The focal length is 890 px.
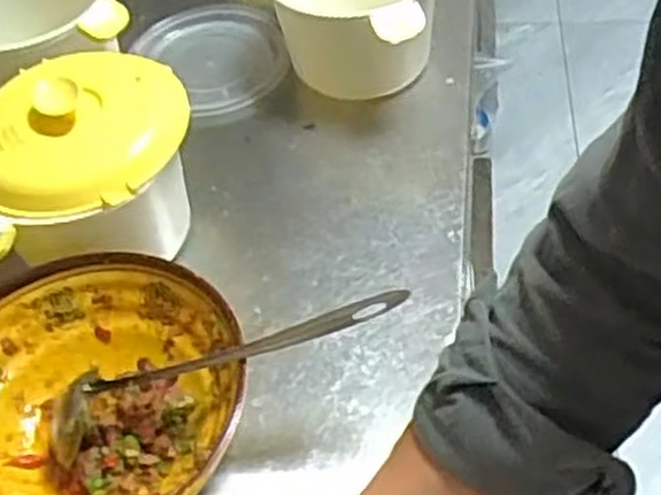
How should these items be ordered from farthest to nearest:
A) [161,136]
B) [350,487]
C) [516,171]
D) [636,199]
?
1. [516,171]
2. [161,136]
3. [350,487]
4. [636,199]

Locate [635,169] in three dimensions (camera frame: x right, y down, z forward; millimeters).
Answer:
(121, -31, 346)

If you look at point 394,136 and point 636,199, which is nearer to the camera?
point 636,199

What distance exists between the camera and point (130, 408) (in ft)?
2.17

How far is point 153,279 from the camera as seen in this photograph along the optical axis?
686 mm

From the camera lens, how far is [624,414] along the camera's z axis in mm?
403

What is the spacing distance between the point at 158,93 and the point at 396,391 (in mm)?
303

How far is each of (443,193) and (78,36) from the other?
0.36 metres

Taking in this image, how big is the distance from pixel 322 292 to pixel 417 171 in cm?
16.2

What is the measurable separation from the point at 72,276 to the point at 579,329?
0.43m

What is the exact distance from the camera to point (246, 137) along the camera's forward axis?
900mm

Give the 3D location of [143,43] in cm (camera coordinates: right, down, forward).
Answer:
(-20.5, -22.6, 101.5)

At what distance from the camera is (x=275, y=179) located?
838 mm

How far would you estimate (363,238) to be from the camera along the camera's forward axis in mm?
783

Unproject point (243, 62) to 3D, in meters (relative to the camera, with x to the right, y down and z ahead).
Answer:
(-0.092, -0.198, 0.971)

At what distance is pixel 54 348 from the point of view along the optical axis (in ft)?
2.30

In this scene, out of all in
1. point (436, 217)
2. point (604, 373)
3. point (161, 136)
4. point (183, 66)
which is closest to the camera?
point (604, 373)

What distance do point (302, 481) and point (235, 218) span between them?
26.7 centimetres

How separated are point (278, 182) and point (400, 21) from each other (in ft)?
0.60

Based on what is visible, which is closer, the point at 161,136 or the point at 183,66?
the point at 161,136

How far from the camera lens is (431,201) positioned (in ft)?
2.63

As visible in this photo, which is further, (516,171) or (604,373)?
(516,171)

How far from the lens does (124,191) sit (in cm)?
68.3
